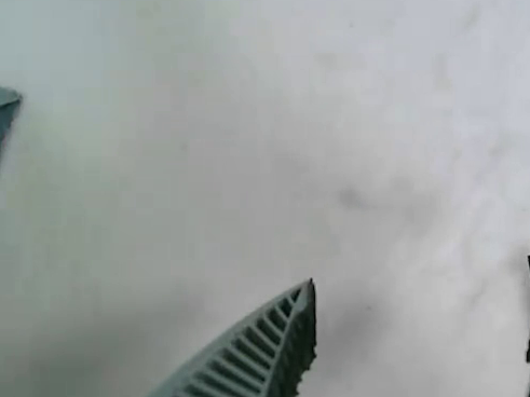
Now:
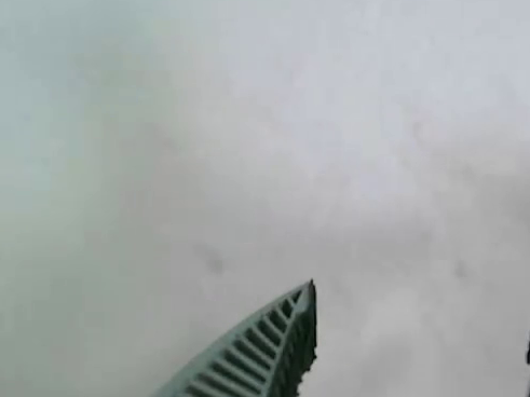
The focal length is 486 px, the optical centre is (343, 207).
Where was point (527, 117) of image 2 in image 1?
out of view
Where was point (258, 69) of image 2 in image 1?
[436, 14]
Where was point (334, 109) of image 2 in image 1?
[504, 77]
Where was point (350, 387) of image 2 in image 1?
[454, 356]
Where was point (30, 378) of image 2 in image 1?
[141, 261]
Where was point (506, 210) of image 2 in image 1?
out of view
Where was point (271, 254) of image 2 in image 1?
[406, 206]
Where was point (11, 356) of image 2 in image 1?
[125, 235]
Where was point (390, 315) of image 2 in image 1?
[510, 298]
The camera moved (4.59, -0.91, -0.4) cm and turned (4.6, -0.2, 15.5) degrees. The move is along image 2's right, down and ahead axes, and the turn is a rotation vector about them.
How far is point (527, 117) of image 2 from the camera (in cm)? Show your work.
Same point in image 1: out of view, so can't triangulate
Depth by eye ≈ 16.9 cm
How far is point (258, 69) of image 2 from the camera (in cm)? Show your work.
Same point in image 1: (436, 14)
Lens distortion: small
Corrected for the turn = (436, 14) rotated by (-4.6, 0.2, -15.5) degrees = (387, 40)
Shift in x = 387 - 258 = 129 px
Pixels from centre = 387 - 343 = 44 px
Depth = (focal length · move right - pixels from centre · move ahead) / shift = (486 · 4.59 - 44 · (-0.4)) / 129 = (2230.74 - (-17.6)) / 129 = 2248.34 / 129 = 17.4 cm
